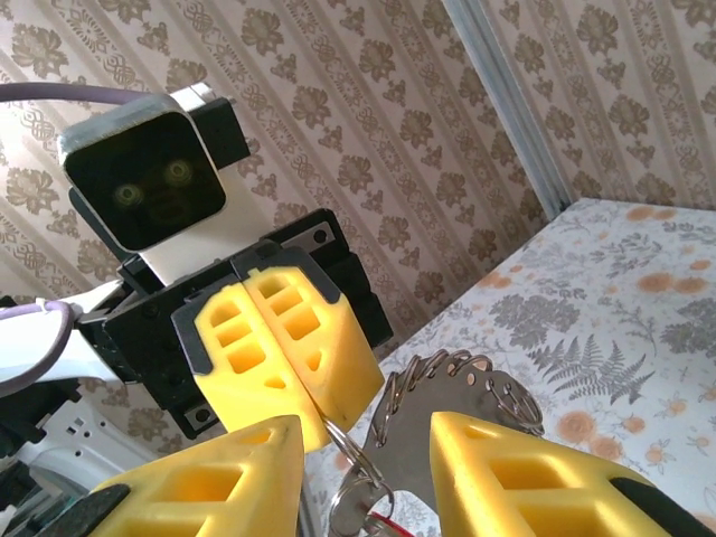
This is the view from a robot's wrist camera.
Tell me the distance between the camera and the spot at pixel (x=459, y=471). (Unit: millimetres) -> 69
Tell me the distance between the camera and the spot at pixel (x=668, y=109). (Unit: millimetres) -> 588
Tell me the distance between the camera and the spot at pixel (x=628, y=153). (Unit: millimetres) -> 695
